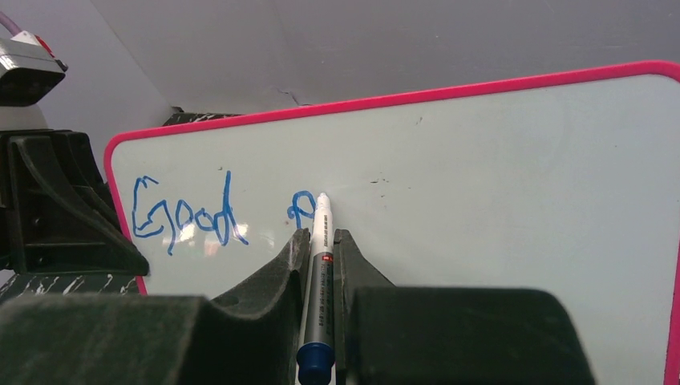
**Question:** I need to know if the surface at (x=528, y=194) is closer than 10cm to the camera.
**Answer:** no

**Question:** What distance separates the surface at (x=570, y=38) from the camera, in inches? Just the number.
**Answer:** 16.1

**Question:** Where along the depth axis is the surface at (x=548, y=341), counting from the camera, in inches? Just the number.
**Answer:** 1.2

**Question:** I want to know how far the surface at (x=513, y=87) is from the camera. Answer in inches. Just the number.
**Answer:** 6.6

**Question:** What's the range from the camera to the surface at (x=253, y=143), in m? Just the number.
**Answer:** 0.213

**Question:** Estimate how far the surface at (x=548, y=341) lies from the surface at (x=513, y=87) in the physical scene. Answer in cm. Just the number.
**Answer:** 16.5

